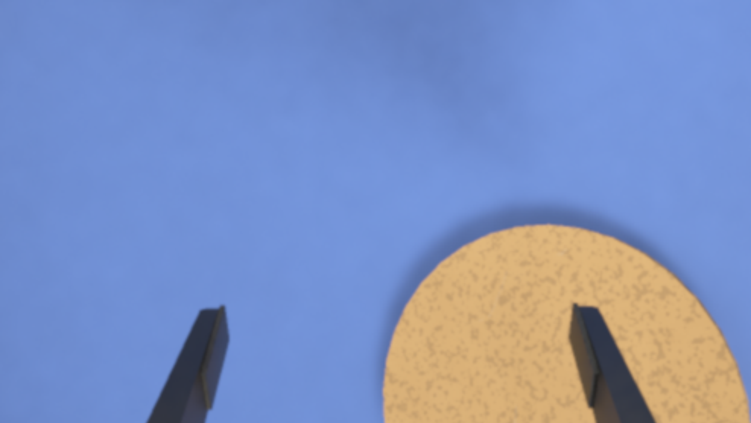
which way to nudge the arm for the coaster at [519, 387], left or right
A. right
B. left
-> A
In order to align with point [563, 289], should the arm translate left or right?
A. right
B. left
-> A
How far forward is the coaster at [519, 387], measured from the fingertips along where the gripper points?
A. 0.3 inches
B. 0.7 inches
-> B
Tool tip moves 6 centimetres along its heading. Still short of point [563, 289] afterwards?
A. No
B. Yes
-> A
